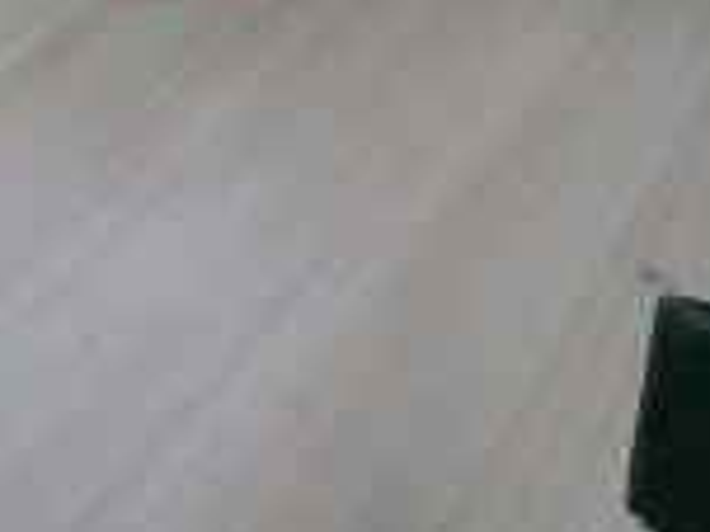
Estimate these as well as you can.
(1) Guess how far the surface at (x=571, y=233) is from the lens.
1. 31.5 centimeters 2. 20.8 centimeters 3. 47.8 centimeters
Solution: 2. 20.8 centimeters
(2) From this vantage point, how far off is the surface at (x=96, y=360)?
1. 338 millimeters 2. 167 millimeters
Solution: 2. 167 millimeters
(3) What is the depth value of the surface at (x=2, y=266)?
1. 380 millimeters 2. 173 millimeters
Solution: 2. 173 millimeters
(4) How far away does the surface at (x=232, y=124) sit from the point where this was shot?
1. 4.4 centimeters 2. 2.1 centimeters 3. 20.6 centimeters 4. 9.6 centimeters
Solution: 3. 20.6 centimeters
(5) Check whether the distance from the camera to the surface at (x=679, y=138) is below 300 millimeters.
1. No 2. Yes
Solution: 2. Yes
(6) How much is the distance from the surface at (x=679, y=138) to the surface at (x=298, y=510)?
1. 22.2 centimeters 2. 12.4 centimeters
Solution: 2. 12.4 centimeters
